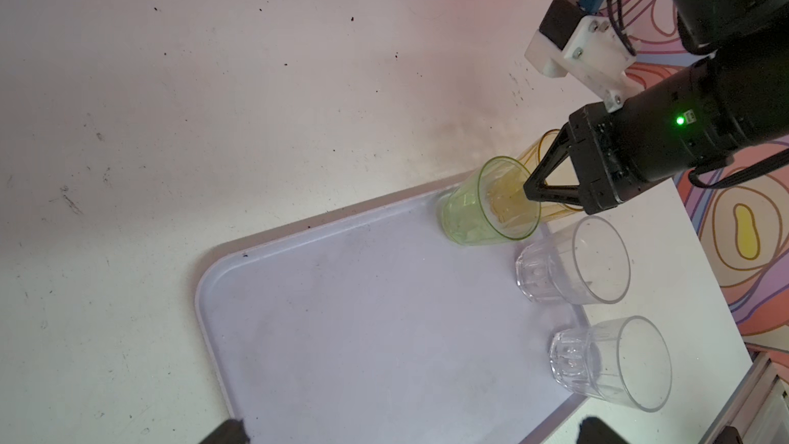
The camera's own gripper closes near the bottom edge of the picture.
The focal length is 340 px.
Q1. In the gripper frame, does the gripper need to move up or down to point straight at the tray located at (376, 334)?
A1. Move the gripper down.

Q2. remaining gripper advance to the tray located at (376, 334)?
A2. 18.5 cm more.

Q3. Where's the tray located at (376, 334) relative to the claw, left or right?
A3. I'd say left.

